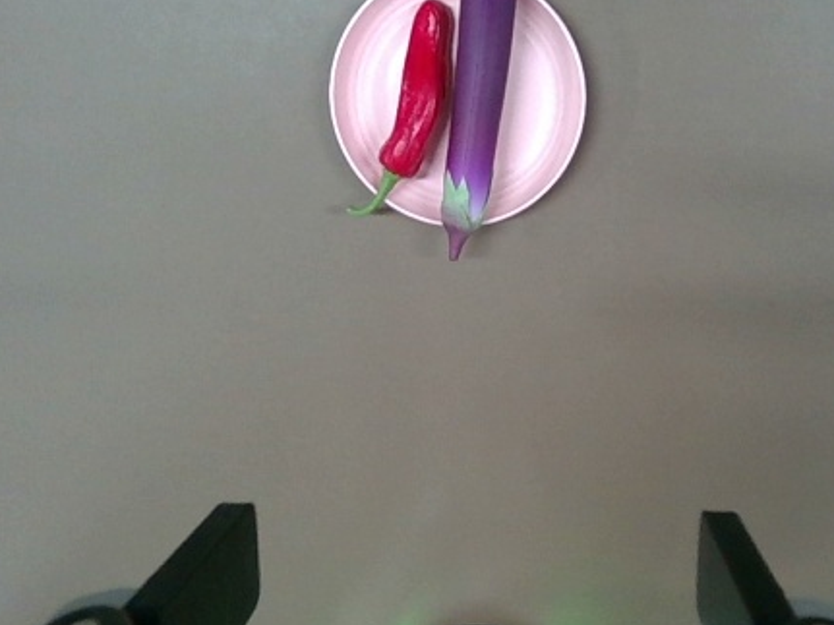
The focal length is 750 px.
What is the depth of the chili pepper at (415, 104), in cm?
57.2
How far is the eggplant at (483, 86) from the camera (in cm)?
54.8
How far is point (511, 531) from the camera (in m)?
0.703
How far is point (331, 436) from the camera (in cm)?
68.3
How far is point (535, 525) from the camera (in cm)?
70.1
